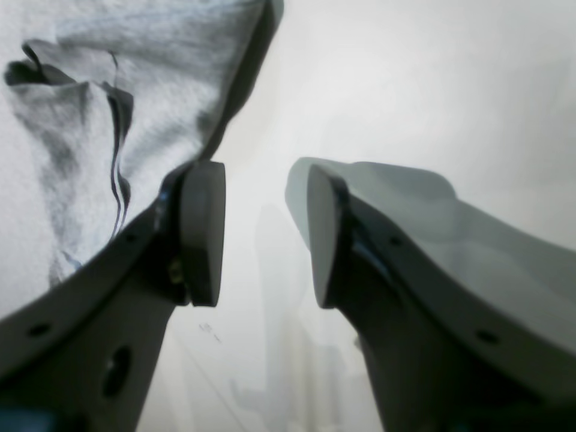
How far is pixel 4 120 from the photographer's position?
0.910 ft

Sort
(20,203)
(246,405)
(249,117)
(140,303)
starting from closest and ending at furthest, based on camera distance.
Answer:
(140,303) < (249,117) < (246,405) < (20,203)

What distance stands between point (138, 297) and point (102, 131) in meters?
0.152

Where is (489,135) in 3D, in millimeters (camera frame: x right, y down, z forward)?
(58, -23, 100)

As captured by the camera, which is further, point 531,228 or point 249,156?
point 249,156

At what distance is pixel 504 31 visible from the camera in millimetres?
92

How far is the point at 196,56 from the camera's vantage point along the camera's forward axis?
12.5cm

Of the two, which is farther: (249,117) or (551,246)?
(249,117)

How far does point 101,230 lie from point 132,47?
0.446ft

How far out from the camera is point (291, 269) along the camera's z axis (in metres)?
0.150

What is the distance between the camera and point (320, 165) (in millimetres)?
128

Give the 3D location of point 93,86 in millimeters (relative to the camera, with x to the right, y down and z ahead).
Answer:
(-106, -71, 170)

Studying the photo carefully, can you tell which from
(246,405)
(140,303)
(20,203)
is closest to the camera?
(140,303)

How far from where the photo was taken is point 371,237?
81 mm

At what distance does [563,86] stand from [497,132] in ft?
0.056

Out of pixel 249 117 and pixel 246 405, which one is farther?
pixel 246 405

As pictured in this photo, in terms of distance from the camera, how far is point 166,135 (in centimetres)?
15.7

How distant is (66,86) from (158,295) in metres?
0.152

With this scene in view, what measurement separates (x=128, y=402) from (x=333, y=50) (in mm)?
121

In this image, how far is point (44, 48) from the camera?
0.171 meters

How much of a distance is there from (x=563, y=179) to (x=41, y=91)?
0.226 metres

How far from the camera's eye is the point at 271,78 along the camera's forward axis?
0.130m

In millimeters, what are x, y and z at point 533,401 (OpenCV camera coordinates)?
(32, 25, 46)
